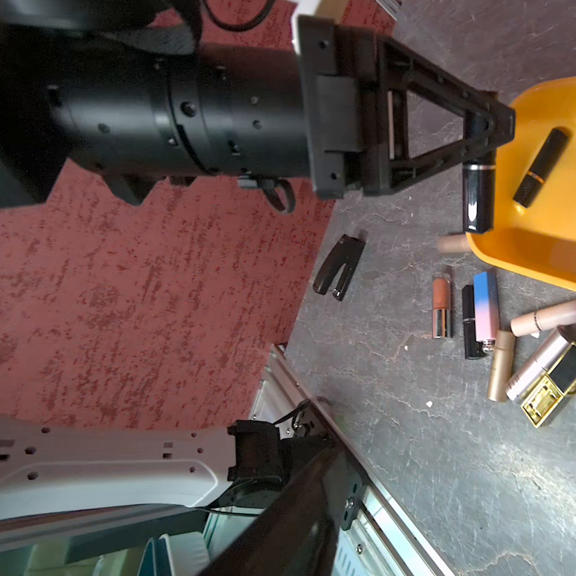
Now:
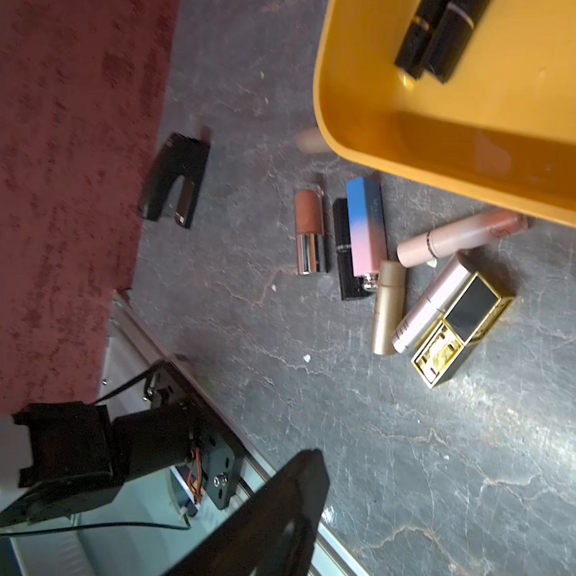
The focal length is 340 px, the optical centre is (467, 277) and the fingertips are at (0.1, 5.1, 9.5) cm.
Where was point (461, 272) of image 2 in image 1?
[561, 341]
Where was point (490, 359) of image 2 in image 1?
out of view
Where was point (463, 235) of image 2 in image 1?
[563, 315]
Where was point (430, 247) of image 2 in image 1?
[537, 322]
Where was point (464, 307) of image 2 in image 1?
[562, 368]
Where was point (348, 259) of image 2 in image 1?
[472, 328]
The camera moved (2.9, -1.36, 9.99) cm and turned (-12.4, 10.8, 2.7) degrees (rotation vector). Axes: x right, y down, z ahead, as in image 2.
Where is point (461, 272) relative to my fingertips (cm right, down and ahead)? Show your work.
Same point in image 1: (561, 341)
Lens distortion: small
Without the rotation = (561, 341) rotated by (12.4, -10.8, -2.7) degrees = (495, 263)
Shift in x = 495 - 461 = 34 px
Pixels from centre = 495 - 467 = 28 px
Depth = (focal length * move right - pixels from centre * move ahead) / shift = (340 * 2.9 - 28 * 9.99) / 34 = (986 - 279.72) / 34 = 706.28 / 34 = 20.8 cm
Right of the camera = (x - centre x) * depth / focal length = (461 - 467) * 20.8 / 340 = -0.4 cm
Down from the camera = (y - centre y) * depth / focal length = (272 - 277) * 20.8 / 340 = -0.3 cm
Offset = (right, down, depth) - fingertips = (-0.4, -0.3, 20.8) - (0.1, 5.1, 9.5) = (-0.5, -5.4, 11.3) cm
Between the fingers? no
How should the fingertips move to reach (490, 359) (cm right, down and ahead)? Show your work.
Same point in image 1: out of view, so can't triangulate
Estimated depth: about 22.4 cm
Right of the camera: about 1.6 cm
Down from the camera: about 5.0 cm
Offset = (right, down, depth) - fingertips = (1.6, 5.0, 22.4) - (0.1, 5.1, 9.5) = (1.5, -0.1, 12.9) cm
Between the fingers? no
